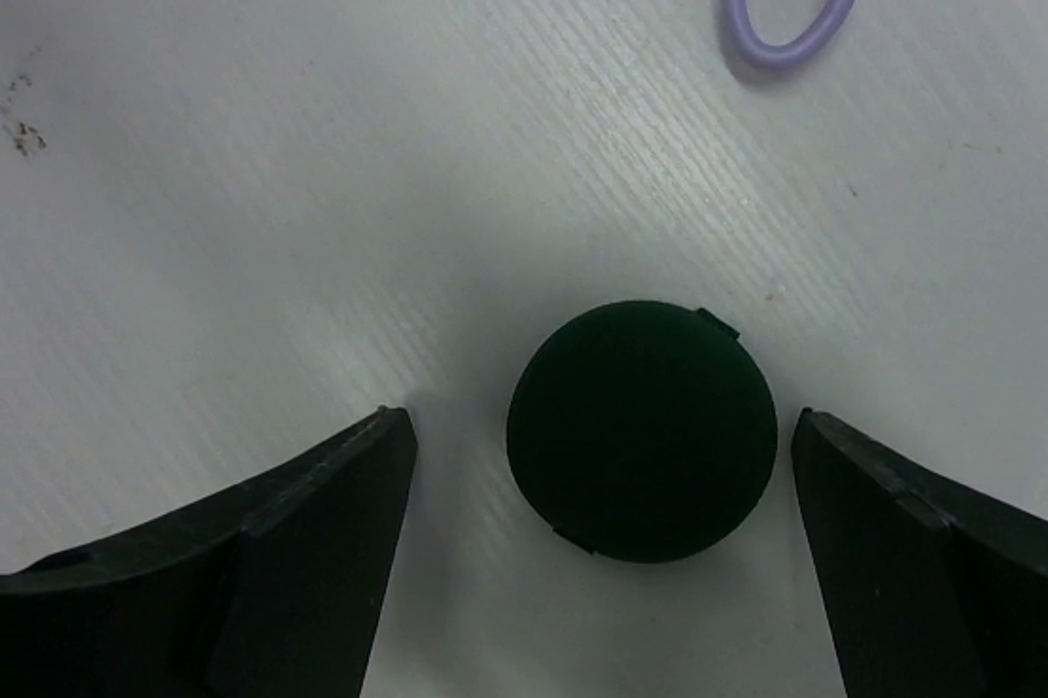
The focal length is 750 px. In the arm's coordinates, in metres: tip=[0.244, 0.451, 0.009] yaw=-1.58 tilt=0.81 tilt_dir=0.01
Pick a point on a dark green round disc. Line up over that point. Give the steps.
Dark green round disc: pixel (646, 432)
Where the gripper would land: (598, 426)
Error right in the image: about 0.010 m
Error up in the image: about 0.000 m
Image right, in the arm's axes = (cos(yaw), sin(yaw)) = (cos(-1.58), sin(-1.58)) = (-0.009, -1.000)
Image up, in the arm's axes = (-sin(yaw), cos(yaw)) = (1.000, -0.009)
Move = error right * image right + error up * image up = 0.010 * (-0.009, -1.000) + 0.000 * (1.000, -0.009) = (0.000, -0.010) m
Goal = tip + move = (0.244, 0.451) + (0.000, -0.010) = (0.244, 0.441) m
Distance to move = sqrt(0.000^2 + (-0.010)^2) = 0.010 m
Lined up to begin with (within 0.02 m)? 0.010 < 0.02, so yes
